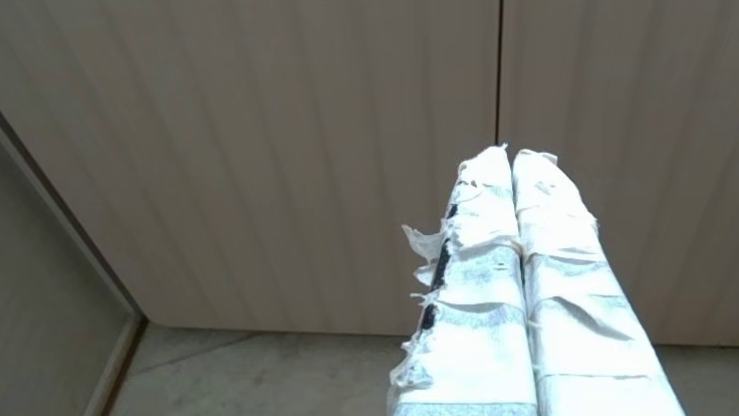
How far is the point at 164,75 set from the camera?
0.537 meters

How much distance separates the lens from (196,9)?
1.591ft

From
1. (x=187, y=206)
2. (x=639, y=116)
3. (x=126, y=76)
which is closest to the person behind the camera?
(x=639, y=116)

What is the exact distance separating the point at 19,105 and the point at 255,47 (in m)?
0.225

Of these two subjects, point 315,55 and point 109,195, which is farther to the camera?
point 109,195

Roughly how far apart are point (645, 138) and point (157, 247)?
0.503m

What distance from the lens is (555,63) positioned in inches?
18.55

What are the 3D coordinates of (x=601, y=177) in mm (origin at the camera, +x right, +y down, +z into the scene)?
(203, -27, 554)

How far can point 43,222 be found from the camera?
2.414 ft

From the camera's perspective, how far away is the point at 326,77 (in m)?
0.514

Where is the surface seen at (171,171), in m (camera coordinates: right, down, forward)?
(-0.177, -0.033, 0.625)

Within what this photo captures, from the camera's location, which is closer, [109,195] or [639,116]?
[639,116]

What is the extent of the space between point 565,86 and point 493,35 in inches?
2.83

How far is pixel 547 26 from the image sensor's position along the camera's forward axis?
1.471ft

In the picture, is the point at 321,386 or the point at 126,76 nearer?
the point at 126,76

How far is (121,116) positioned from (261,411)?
0.411 meters

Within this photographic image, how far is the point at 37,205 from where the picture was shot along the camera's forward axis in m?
0.728

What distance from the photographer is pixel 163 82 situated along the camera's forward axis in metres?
0.545

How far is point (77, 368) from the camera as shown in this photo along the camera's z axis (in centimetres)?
79.9

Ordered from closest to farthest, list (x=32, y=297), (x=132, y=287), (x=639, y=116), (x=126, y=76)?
(x=639, y=116) < (x=126, y=76) < (x=32, y=297) < (x=132, y=287)

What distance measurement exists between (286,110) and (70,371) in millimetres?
446

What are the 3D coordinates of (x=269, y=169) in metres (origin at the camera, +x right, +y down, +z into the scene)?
(-0.087, -0.035, 0.607)

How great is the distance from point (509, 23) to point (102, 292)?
61.7 centimetres
